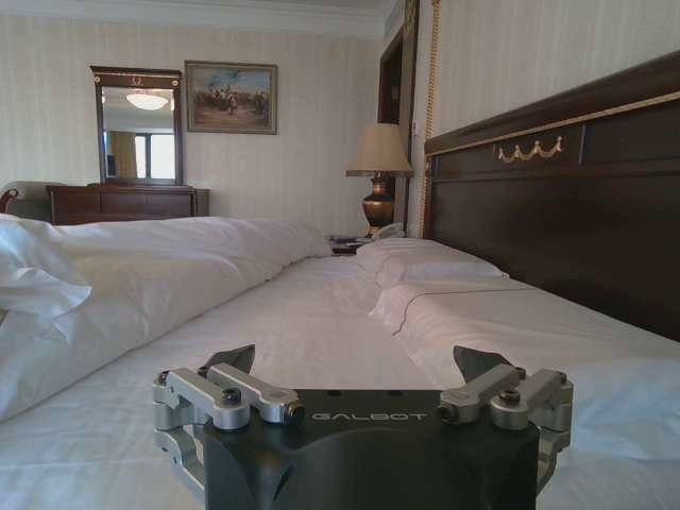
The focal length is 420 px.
(1) Is it the case that point (x=328, y=264) lies farther from the camera than the headboard seen at (x=563, y=181)?
Solution: yes
(2) Not the pixel distance, the real one: how far is the headboard seen at (x=563, y=181) from the pillows seen at (x=430, y=260) (m)? Leave out the unit.
Solution: 0.49
(3) Depth reading at point (x=587, y=339) (m)? Leave out the unit.
Solution: 0.66
(4) What distance is the pillows seen at (x=430, y=260) from the camera at (m)? Leave out the unit.
Solution: 1.43
